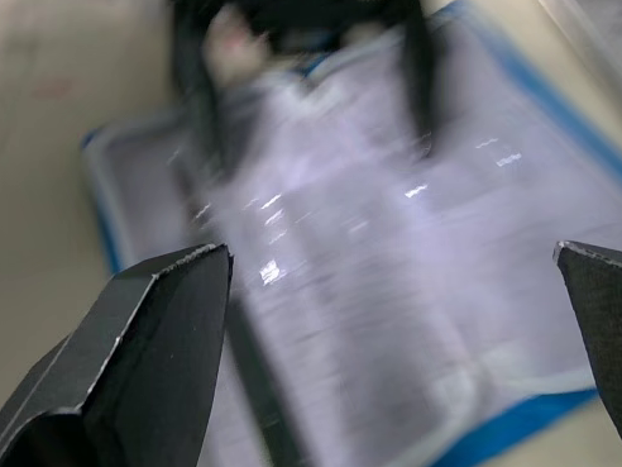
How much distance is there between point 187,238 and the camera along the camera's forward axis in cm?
18.6

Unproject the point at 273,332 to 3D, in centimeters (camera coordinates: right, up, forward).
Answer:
(-1.2, -3.2, 16.3)

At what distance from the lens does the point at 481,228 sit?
17.7 centimetres

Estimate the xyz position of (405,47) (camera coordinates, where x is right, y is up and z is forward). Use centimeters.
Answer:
(3.9, 7.7, 20.2)

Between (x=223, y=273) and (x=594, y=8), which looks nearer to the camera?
(x=223, y=273)

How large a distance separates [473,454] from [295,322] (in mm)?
66

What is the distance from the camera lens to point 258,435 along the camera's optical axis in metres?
0.148

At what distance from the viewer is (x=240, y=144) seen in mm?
205

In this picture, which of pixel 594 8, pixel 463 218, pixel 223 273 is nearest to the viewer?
pixel 223 273

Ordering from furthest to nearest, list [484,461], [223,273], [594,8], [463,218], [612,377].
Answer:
[594,8] → [463,218] → [484,461] → [223,273] → [612,377]

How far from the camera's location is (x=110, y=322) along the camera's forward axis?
0.063 metres

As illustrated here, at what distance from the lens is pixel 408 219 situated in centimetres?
18.0

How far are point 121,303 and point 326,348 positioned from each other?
0.100 m

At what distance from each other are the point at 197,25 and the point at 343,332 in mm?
134

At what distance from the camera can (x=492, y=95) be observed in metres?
0.211

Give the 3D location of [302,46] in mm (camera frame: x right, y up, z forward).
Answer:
(-3, 81, 213)

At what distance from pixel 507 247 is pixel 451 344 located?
0.044 m

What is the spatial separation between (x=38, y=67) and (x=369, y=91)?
0.546 ft

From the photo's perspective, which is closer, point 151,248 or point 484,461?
point 484,461

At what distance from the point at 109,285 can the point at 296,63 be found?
0.574 feet

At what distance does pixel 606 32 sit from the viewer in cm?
23.6

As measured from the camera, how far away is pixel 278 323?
164mm

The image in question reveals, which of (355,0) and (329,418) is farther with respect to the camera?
(355,0)
